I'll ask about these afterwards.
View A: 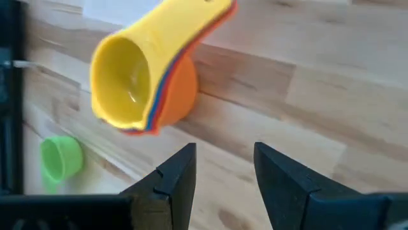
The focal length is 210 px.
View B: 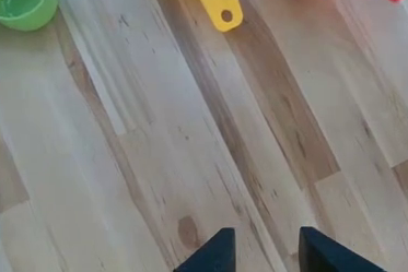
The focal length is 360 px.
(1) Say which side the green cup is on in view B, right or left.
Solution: left
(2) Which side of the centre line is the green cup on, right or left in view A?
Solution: left
